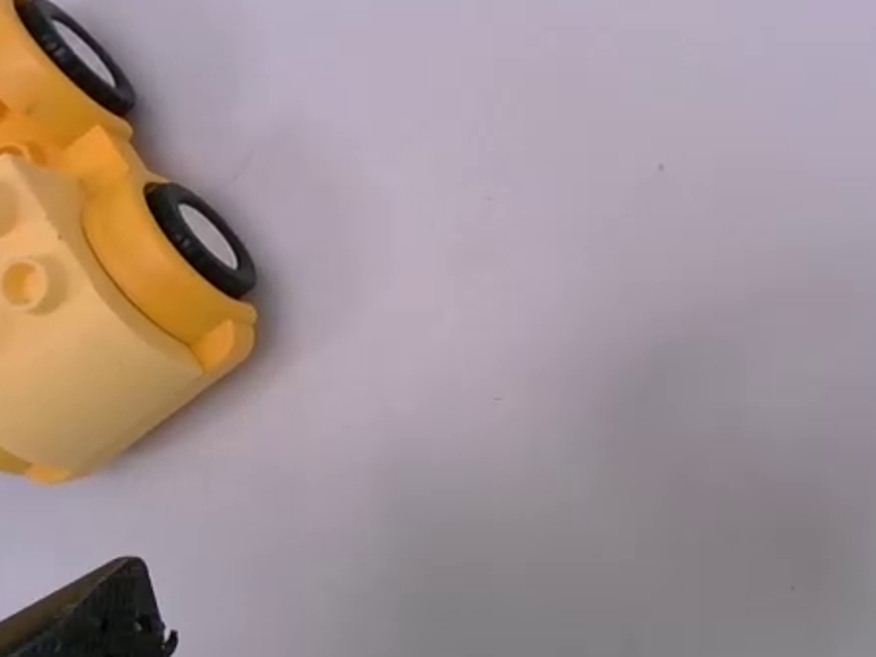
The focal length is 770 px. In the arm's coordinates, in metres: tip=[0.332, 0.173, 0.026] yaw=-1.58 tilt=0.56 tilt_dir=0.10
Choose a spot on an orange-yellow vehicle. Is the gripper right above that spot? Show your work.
Orange-yellow vehicle: pixel (153, 240)
Where the gripper would land: (555, 518)
Error right in the image: about -0.068 m
Error up in the image: about 0.052 m
Image right, in the arm's axes = (cos(yaw), sin(yaw)) = (cos(-1.58), sin(-1.58)) = (-0.009, -1.000)
Image up, in the arm's axes = (-sin(yaw), cos(yaw)) = (1.000, -0.009)
Move = error right * image right + error up * image up = -0.068 * (-0.009, -1.000) + 0.052 * (1.000, -0.009) = (0.053, 0.068) m
New position = tip + move = (0.332, 0.173) + (0.053, 0.068) = (0.385, 0.241) m
Distance to move = sqrt(0.053^2 + 0.068^2) = 0.086 m
Lined up (within 0.02 m)? 0.086 >= 0.02, so no
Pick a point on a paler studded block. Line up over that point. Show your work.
Paler studded block: pixel (48, 320)
Where the gripper would land: (555, 518)
Error right in the image: about -0.083 m
Error up in the image: about 0.038 m
Image right, in the arm's axes = (cos(yaw), sin(yaw)) = (cos(-1.58), sin(-1.58)) = (-0.009, -1.000)
Image up, in the arm's axes = (-sin(yaw), cos(yaw)) = (1.000, -0.009)
Move = error right * image right + error up * image up = -0.083 * (-0.009, -1.000) + 0.038 * (1.000, -0.009) = (0.039, 0.083) m
New position = tip + move = (0.332, 0.173) + (0.039, 0.083) = (0.371, 0.256) m
Distance to move = sqrt(0.039^2 + 0.083^2) = 0.092 m
Lined up already (within 0.02 m)? 0.092 >= 0.02, so no
